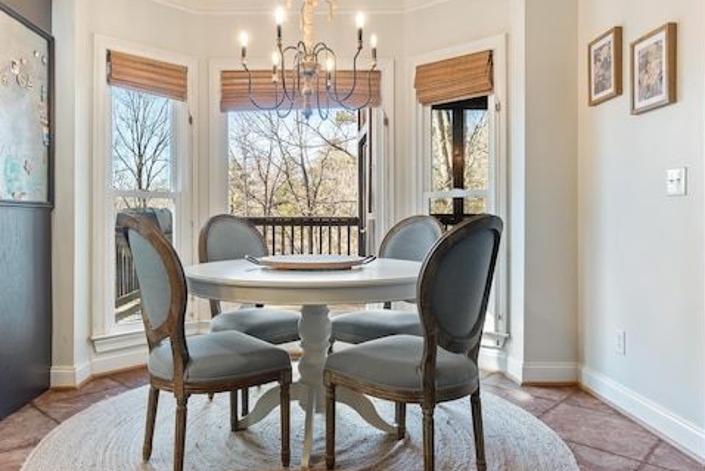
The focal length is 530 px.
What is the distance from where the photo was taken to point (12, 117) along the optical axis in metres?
2.51

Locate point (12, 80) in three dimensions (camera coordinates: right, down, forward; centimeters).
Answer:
(-169, -77, 251)

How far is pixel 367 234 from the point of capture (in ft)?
12.1

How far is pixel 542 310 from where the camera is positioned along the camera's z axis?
3125 millimetres

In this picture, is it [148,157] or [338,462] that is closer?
[338,462]

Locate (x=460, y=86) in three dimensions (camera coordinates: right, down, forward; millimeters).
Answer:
(683, -948, 3416)

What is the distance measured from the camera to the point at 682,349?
2325 mm

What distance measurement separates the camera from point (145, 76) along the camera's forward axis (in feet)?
10.8

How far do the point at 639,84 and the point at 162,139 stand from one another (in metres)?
2.80

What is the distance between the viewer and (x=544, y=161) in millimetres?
3098

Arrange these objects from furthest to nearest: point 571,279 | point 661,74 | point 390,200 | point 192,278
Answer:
point 390,200
point 571,279
point 661,74
point 192,278

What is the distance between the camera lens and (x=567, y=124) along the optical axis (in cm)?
311

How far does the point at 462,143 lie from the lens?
364 cm

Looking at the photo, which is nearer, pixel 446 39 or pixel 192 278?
pixel 192 278

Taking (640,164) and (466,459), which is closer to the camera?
(466,459)

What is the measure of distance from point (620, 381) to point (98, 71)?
338 centimetres

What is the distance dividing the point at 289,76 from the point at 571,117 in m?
1.82

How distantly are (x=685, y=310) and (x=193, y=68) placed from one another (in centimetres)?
316

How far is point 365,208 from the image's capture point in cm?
384

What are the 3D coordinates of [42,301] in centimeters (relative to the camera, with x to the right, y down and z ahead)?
(-171, 37, 280)

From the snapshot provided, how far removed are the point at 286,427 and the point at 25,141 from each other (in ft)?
6.52

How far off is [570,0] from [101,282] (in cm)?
323

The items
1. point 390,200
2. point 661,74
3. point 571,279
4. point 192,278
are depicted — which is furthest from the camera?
point 390,200
